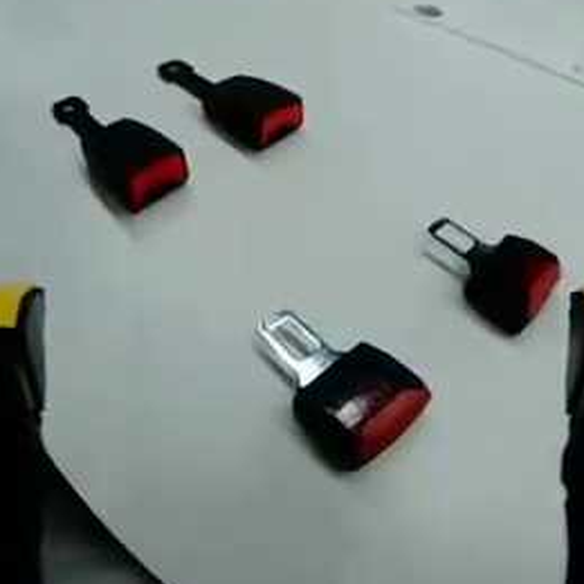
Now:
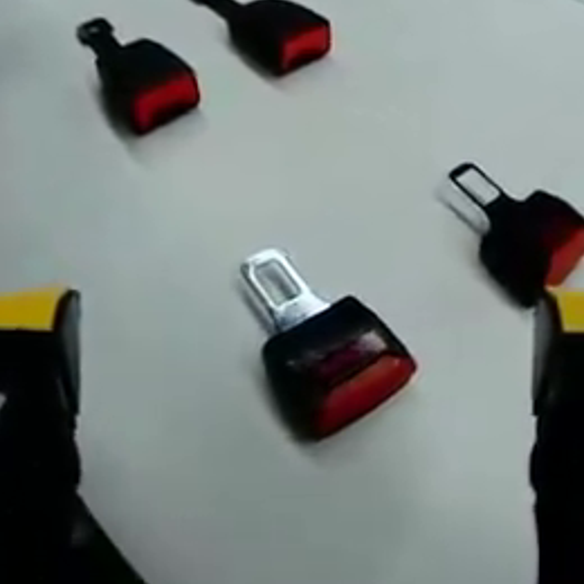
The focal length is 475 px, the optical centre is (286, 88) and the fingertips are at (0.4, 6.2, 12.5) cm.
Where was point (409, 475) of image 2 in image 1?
[434, 497]
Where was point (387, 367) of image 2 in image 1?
[408, 398]
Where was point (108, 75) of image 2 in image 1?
[94, 154]
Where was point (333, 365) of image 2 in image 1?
[362, 402]
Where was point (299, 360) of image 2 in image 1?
[329, 404]
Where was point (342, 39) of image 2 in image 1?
[309, 112]
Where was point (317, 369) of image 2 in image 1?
[347, 408]
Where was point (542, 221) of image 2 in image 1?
[516, 261]
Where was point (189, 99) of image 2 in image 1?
[178, 176]
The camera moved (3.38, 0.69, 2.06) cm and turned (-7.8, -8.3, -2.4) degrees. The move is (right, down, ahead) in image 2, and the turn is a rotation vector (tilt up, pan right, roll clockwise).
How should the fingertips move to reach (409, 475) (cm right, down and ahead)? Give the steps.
Same point in image 1: (434, 497)
Lens distortion: too large to triangulate
Estimated depth: about 13.7 cm
Right of the camera: about 4.9 cm
Down from the camera: about 15.4 cm
Offset = (right, down, depth) - fingertips = (4.9, 15.4, 13.7) - (0.4, 6.2, 12.5) = (4.5, 9.2, 1.2) cm
Is that point where the fingertips would close? no
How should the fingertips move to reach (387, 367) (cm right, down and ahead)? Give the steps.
Same point in image 1: (408, 398)
Lens distortion: too large to triangulate
Estimated depth: about 15.4 cm
Right of the camera: about 3.8 cm
Down from the camera: about 10.5 cm
Offset = (right, down, depth) - fingertips = (3.8, 10.5, 15.4) - (0.4, 6.2, 12.5) = (3.4, 4.3, 2.9) cm
Is that point where the fingertips would close? no
